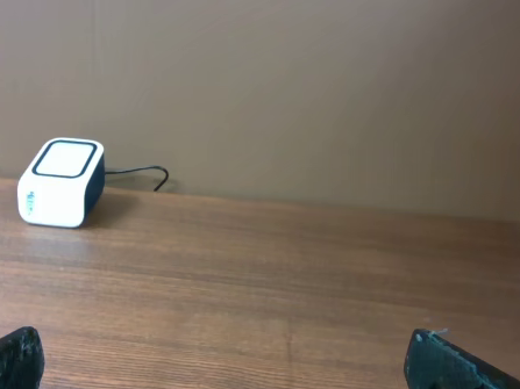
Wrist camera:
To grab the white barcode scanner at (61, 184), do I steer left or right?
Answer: Left.
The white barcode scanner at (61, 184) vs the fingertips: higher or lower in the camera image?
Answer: Higher.
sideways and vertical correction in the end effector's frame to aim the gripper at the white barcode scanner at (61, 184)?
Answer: 214 mm left, 103 mm down.
